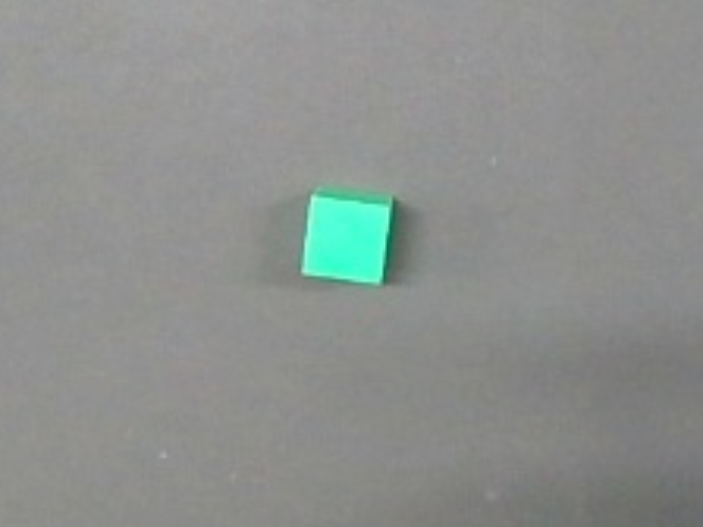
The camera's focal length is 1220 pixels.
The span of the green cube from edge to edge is 0.036m.
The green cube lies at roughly 0.553m from the camera.
